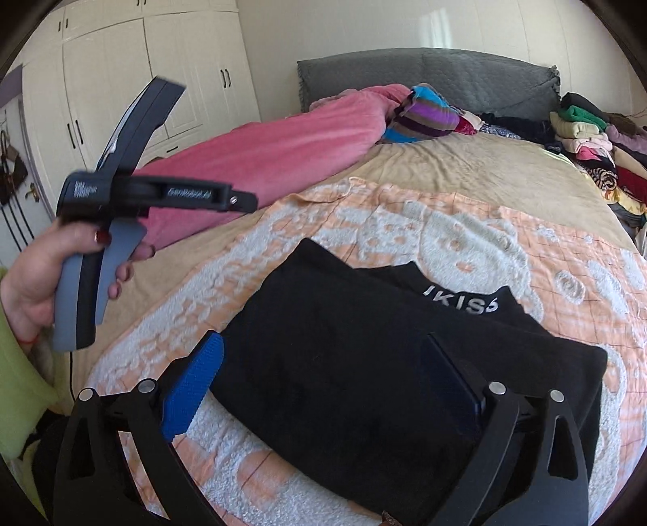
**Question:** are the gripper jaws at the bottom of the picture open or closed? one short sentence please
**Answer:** the jaws are open, with a wide gap between them.

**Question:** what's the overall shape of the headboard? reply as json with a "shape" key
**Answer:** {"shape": "rectangular"}

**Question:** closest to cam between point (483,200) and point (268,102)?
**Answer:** point (483,200)

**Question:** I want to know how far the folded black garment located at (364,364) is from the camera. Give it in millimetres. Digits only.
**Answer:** 204

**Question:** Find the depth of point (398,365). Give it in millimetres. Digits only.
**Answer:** 200

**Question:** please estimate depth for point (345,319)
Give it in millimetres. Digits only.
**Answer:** 243

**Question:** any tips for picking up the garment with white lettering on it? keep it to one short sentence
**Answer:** hold it by two opposite edges and lift gently so it doesn't bunch up.

